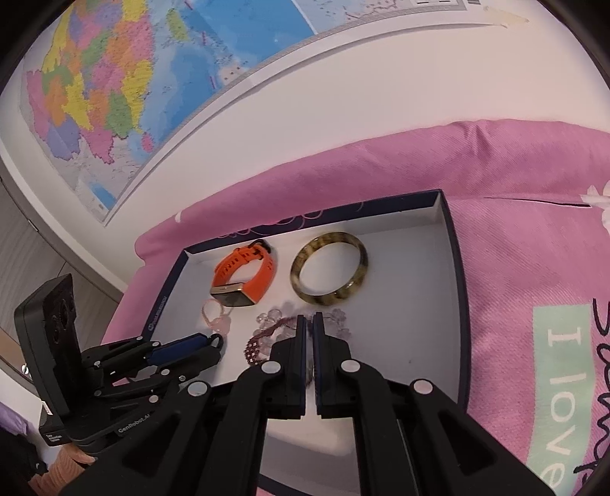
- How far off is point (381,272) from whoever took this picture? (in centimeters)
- 15.4 cm
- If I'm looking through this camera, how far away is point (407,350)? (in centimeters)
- 11.6 cm
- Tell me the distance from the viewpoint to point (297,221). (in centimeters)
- 19.1 cm
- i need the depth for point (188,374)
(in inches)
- 5.6 in
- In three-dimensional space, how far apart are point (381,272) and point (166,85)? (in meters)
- 0.304 m
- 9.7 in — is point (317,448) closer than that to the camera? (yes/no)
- yes
